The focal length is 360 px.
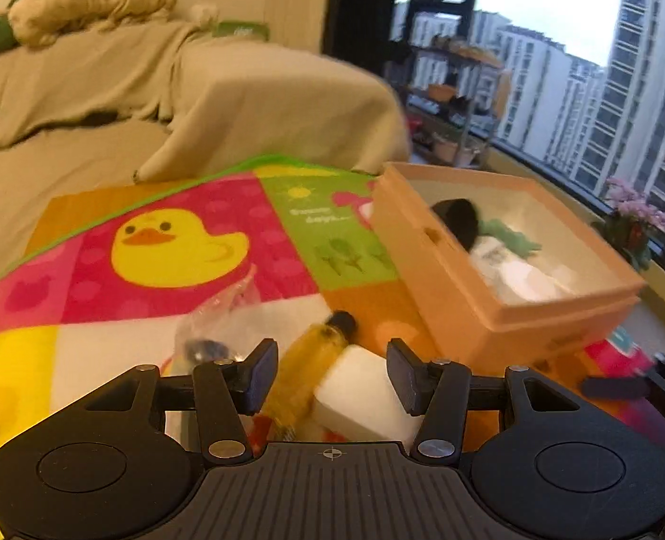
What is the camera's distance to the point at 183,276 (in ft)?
0.82

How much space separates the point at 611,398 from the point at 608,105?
2359 millimetres

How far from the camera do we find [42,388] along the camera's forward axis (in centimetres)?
14.6

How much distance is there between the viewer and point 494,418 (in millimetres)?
189

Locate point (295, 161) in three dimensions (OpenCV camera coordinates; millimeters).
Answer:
(-46, -137, 432)

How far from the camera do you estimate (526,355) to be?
0.21 metres

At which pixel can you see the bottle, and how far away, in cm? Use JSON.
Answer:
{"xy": [311, 364], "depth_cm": 18.1}

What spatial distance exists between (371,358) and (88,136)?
2.621ft

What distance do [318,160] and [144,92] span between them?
62.4 cm

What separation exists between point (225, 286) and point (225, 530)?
0.723 ft

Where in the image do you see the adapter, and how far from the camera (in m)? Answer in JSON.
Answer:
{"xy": [364, 398], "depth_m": 0.168}

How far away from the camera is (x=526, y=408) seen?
6.9 centimetres

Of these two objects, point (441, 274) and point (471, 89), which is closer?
point (441, 274)

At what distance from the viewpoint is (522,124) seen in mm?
2108

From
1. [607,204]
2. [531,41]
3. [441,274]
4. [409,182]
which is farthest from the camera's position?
[531,41]

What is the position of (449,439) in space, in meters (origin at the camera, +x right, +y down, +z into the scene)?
(0.024, 0.034, 0.063)

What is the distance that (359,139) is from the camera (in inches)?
17.92

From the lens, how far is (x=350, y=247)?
0.31m

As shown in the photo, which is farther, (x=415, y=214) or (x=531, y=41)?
(x=531, y=41)

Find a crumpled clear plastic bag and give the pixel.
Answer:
(221,318)
